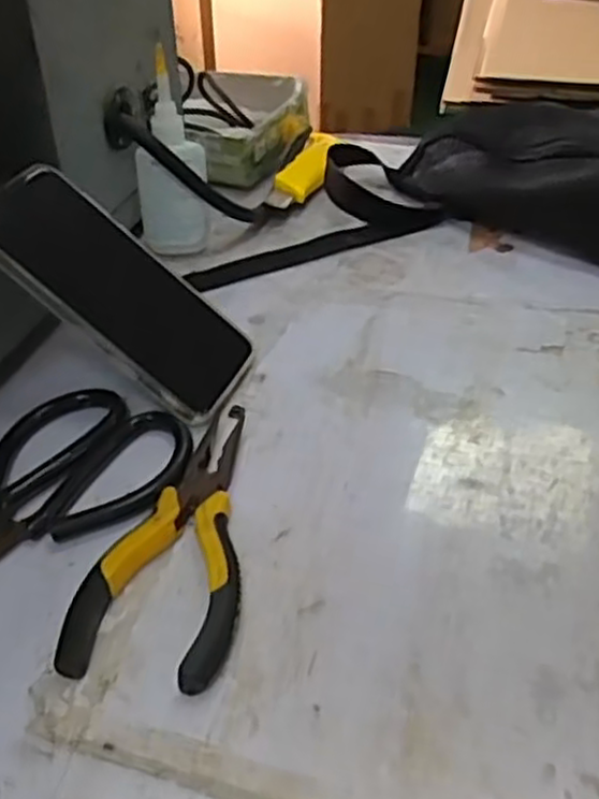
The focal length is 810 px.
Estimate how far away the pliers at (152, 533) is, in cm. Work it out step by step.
Edges: (239, 406), (180, 692)
Physical size across the line of sight ≈ 13.6 cm
Size in the image = √((239 - 180)² + (692 - 406)²) = 292 px
Distance = focal length × physical size / size in the image = 810 × 13.6 / 292 = 37.7 cm
